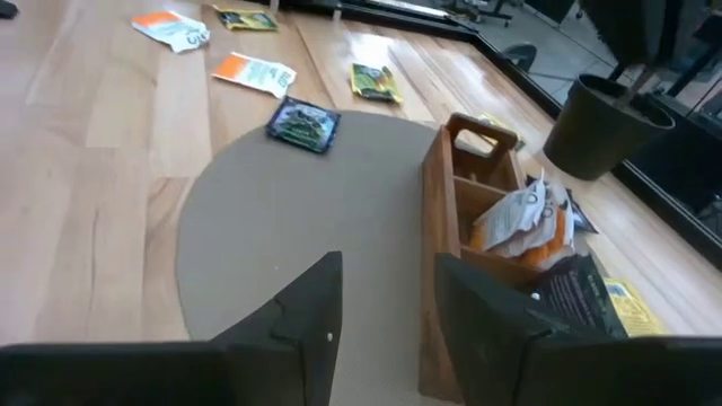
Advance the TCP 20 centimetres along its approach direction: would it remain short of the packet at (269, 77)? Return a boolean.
true
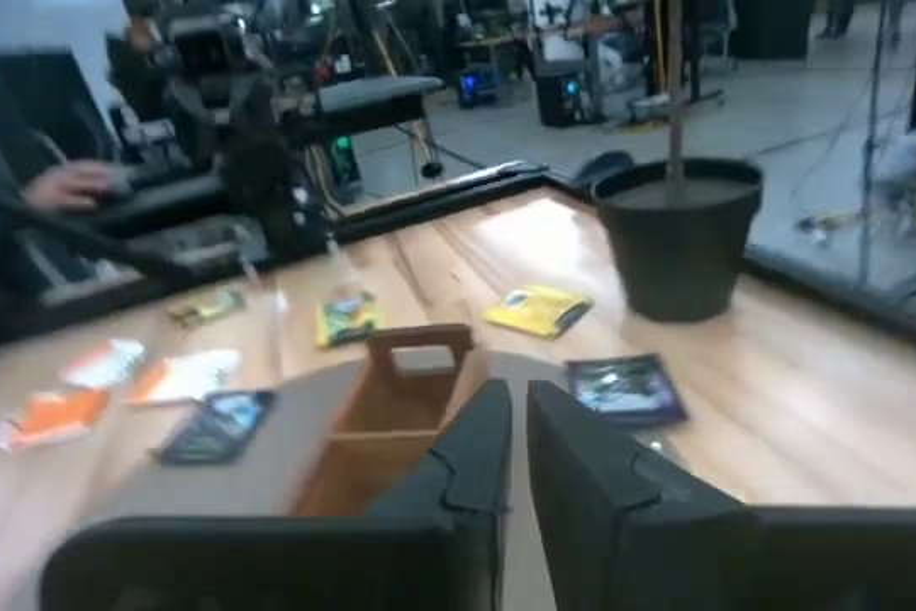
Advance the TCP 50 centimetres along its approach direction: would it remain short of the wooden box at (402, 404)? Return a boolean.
false
